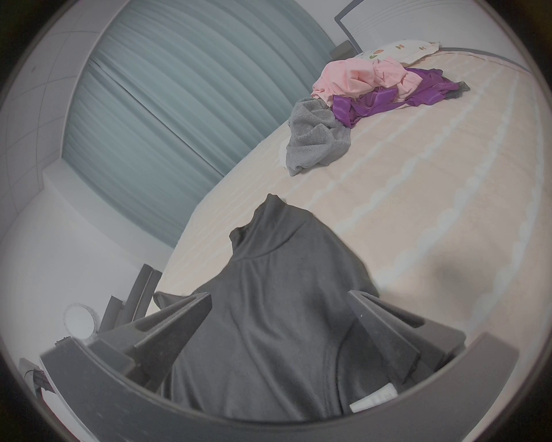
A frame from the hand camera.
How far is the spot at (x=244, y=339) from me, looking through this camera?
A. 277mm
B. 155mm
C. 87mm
B

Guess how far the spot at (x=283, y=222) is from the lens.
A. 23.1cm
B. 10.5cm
A

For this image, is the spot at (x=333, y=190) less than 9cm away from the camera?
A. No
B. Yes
A

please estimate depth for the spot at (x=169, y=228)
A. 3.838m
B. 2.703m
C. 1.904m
C

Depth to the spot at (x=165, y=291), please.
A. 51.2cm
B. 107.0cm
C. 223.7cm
A

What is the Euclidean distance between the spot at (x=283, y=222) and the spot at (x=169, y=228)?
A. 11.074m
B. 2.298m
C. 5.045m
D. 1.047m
B

